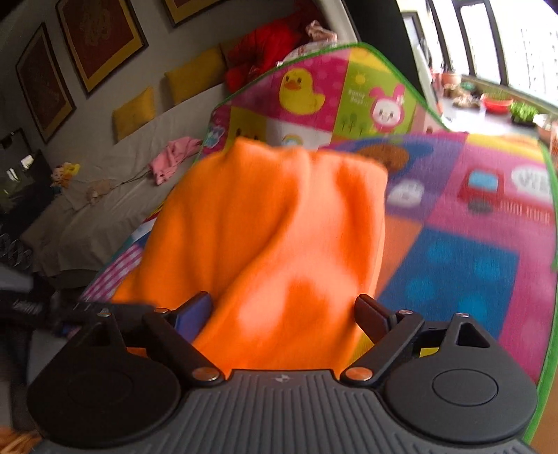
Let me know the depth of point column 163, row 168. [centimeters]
103.9 centimeters.

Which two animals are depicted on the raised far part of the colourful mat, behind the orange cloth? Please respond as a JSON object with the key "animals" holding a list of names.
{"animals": ["duck", "rabbit"]}

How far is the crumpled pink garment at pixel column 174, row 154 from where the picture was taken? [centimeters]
105.8 centimeters.

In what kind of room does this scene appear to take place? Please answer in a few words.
A living room

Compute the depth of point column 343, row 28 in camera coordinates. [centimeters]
74.1 centimeters.

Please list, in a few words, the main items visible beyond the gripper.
Orange cloth, colourful play mat, sofa, cushions, framed pictures

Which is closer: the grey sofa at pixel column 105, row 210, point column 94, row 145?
The grey sofa at pixel column 105, row 210.

